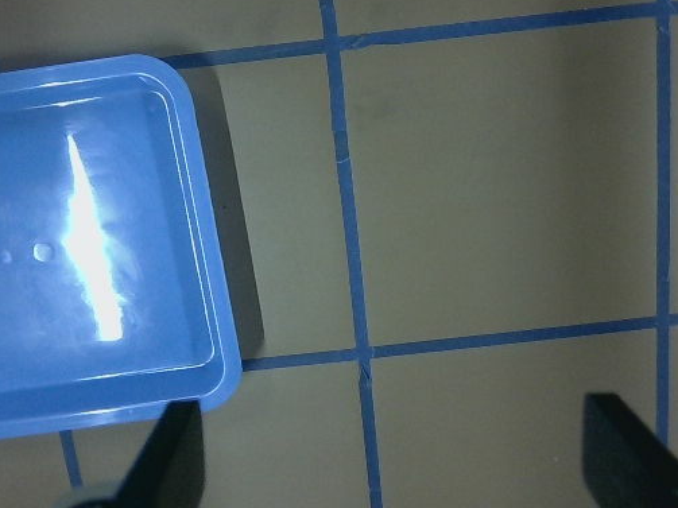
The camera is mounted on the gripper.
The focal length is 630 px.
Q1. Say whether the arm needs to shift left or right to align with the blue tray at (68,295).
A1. I'm going with left.

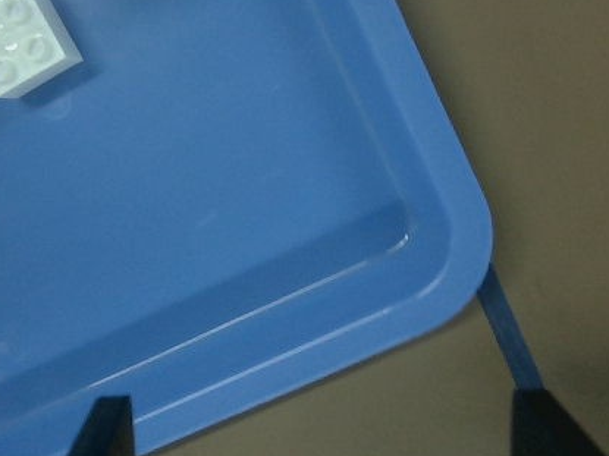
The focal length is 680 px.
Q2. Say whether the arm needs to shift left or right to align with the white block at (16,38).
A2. I'm going with left.

